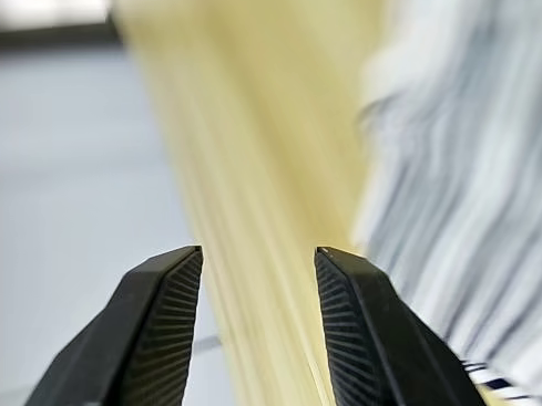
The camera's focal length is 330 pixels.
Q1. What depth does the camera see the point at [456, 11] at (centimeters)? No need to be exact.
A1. around 12 cm

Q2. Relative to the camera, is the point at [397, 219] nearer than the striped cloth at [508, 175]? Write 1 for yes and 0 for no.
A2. 0

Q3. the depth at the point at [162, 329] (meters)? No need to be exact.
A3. around 0.06 m

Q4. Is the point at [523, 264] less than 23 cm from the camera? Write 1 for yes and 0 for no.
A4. 1

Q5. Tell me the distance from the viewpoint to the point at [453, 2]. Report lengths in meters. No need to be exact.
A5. around 0.12 m

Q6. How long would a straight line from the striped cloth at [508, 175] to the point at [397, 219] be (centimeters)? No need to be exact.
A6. around 6 cm

